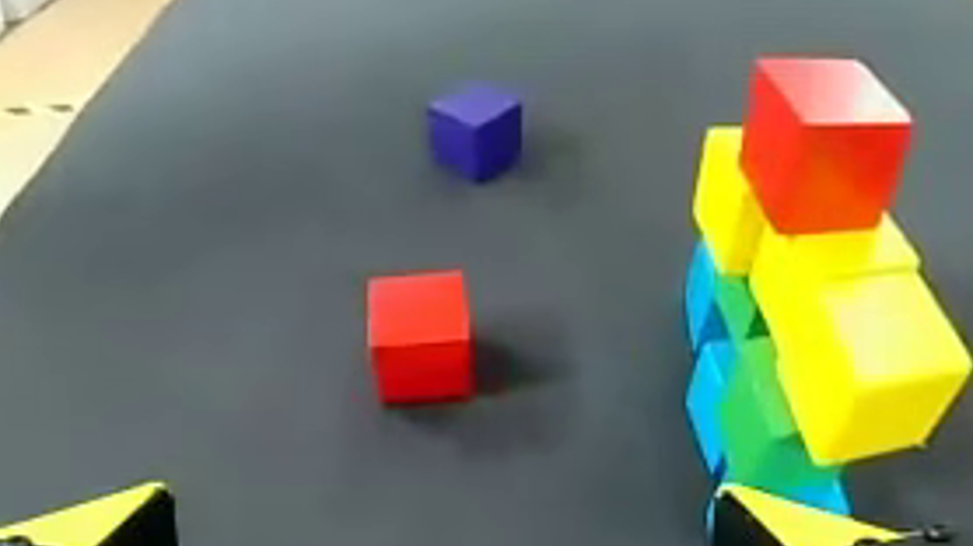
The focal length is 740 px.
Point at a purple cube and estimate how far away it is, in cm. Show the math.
Pixel: (474, 120)
Endpoints: (476, 85), (476, 180)
Size in pixels = 180 − 85 = 95 px
Physical size ≈ 4.2 cm
Depth = focal length × physical size / size in pixels = 740 × 4.2 / 95 = 32.7 cm
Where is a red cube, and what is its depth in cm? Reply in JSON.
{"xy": [824, 131], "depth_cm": 14.1}
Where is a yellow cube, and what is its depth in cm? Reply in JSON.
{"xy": [873, 351], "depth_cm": 13.1}
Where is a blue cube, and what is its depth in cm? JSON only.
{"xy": [701, 386], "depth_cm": 21.6}
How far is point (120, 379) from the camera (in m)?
0.25
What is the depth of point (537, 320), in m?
0.26
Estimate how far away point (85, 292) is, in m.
0.28
